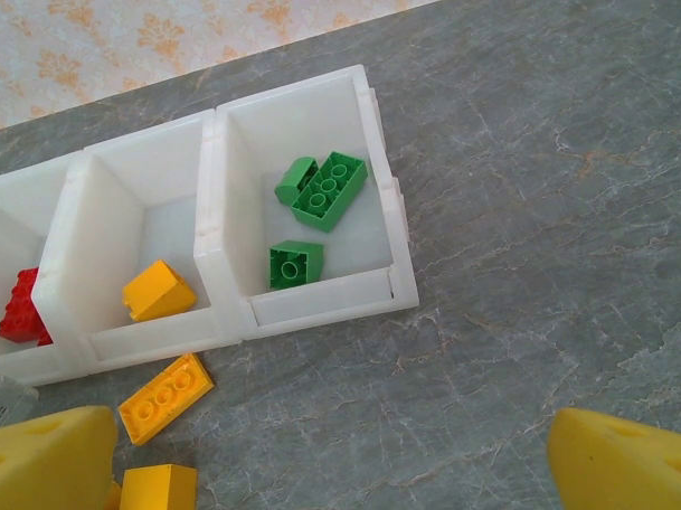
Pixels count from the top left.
Q1. To widen the gap between the red lego at (20, 327) and the orange brick at (185, 383) by moving only the red lego at (20, 327), should it be shoved left or right in the image?
a) right b) left
A1. b

Q2. If you edit the photo so the red lego at (20, 327) and the orange brick at (185, 383) trade places, would the orange brick at (185, 383) then be on the left or right of the red lego at (20, 327)?
a) right b) left
A2. b

